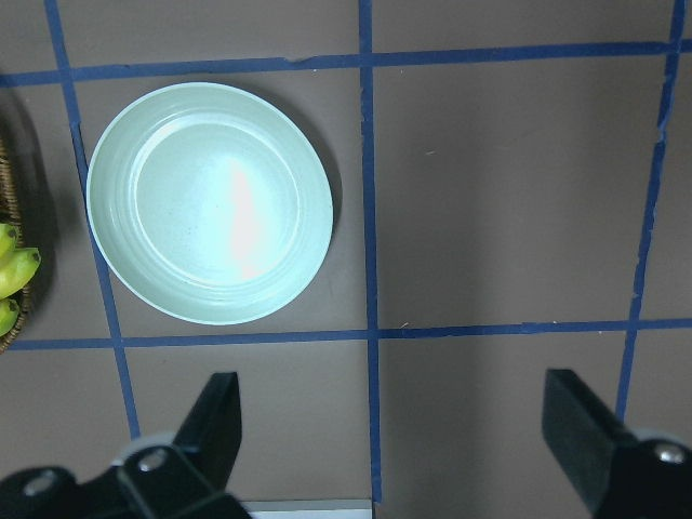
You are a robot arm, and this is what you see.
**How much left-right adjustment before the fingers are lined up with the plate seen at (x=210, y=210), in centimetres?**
left by 14.0

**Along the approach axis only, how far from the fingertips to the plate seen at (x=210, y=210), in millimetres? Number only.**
276

